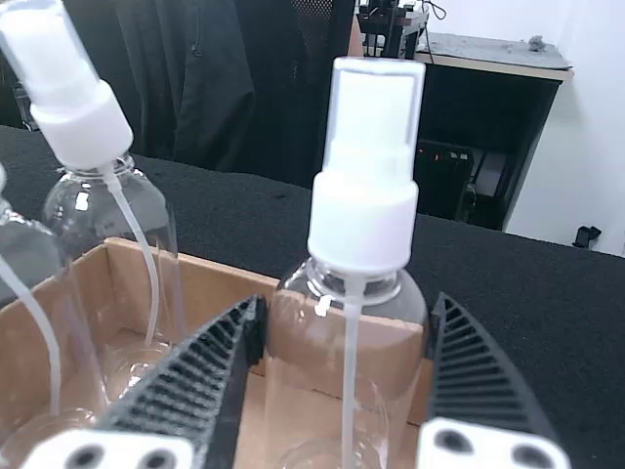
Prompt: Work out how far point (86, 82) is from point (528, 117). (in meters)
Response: Roughly 1.64m in a straight line.

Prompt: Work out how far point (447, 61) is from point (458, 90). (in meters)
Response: Roughly 0.15m in a straight line.

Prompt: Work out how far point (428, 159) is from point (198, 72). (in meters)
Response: Roughly 1.07m in a straight line.

